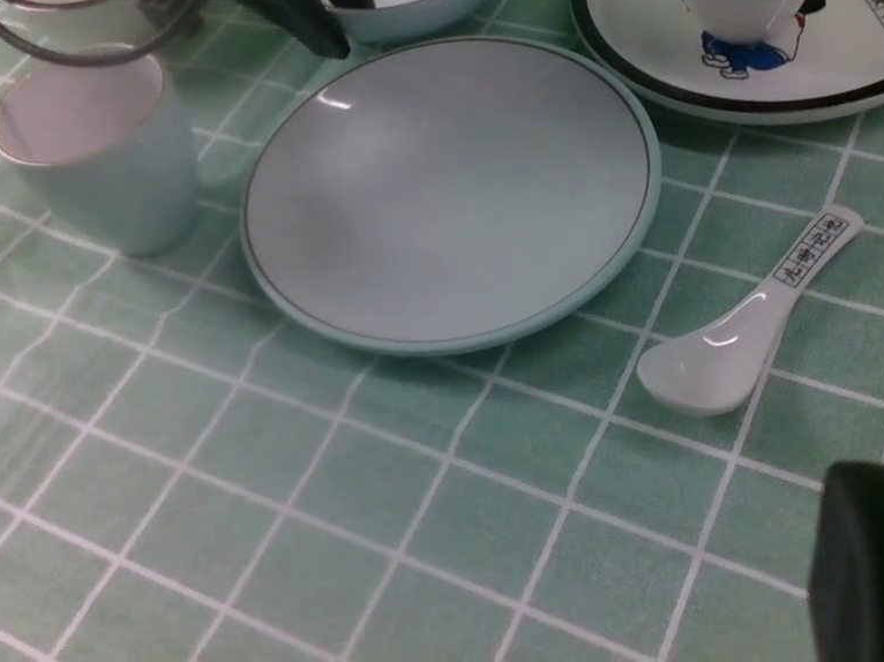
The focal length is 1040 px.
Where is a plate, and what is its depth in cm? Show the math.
Position in the image: (452, 187)
Opposite edges: (245, 196), (657, 196)
Size in the image = 657 - 245 = 412 px
Actual size ~ 18.0 cm
Distance = focal length * actual size / size in the image = 1040 * 18.0 / 412 = 45.4 cm
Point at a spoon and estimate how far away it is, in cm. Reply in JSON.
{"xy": [699, 371], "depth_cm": 37.7}
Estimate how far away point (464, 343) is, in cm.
39.3
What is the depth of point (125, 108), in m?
0.456
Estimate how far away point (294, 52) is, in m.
0.544
